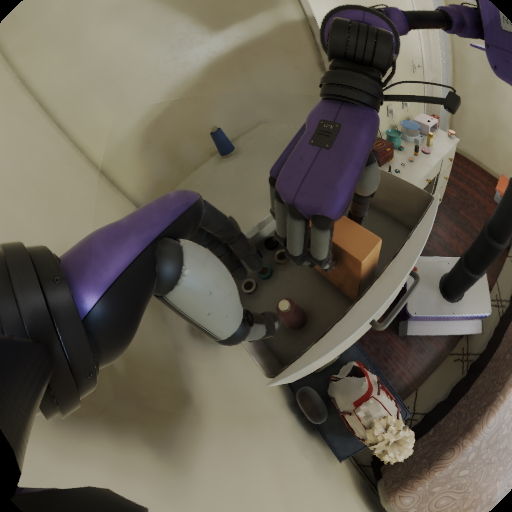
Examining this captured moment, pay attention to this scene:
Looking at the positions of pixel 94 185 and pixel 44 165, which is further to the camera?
pixel 94 185

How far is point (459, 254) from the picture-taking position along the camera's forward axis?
114.2 cm

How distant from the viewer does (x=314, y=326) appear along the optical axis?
454 millimetres

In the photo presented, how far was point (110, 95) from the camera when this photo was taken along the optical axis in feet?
1.398

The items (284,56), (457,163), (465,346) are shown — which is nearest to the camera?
(284,56)

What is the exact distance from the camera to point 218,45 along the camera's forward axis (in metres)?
0.463

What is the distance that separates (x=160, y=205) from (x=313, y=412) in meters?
0.861

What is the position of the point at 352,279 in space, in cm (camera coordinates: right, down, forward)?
(18.1, 4.4, 36.1)

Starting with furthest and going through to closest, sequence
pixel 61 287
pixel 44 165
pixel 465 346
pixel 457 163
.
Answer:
1. pixel 457 163
2. pixel 465 346
3. pixel 44 165
4. pixel 61 287

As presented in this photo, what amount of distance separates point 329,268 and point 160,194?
733 mm

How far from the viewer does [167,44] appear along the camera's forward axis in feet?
1.283

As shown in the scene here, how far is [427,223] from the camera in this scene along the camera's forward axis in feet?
0.982

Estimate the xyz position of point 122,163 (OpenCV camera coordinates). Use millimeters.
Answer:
(-495, -343, 612)

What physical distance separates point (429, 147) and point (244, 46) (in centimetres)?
122.7

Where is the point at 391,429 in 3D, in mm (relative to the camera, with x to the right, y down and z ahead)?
(426, 546, 393)

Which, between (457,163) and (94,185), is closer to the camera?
(94,185)

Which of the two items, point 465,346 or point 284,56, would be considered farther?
point 465,346

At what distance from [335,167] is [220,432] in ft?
1.720

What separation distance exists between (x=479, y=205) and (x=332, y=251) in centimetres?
233.4

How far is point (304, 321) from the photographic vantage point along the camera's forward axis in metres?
0.450

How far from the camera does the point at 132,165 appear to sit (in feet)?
2.093

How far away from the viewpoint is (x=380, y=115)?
0.975 meters

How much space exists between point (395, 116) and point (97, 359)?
5.855ft
